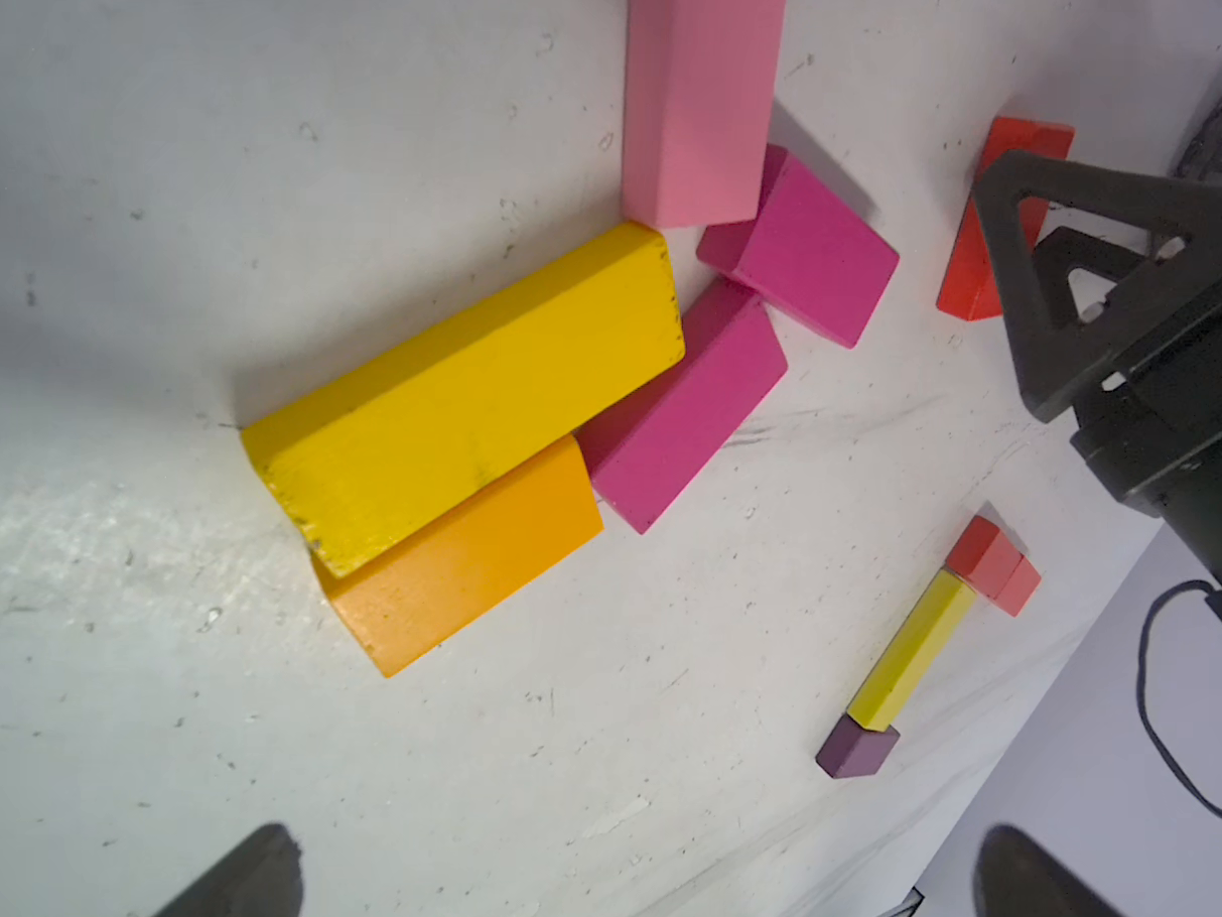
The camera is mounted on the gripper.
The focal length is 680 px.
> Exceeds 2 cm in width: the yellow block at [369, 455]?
Yes.
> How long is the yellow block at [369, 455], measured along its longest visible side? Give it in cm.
Somewhere around 8.8 cm.
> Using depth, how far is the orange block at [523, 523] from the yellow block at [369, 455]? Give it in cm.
Roughly 3.9 cm in a straight line.
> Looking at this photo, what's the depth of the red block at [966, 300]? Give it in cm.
Depth: 23.0 cm.
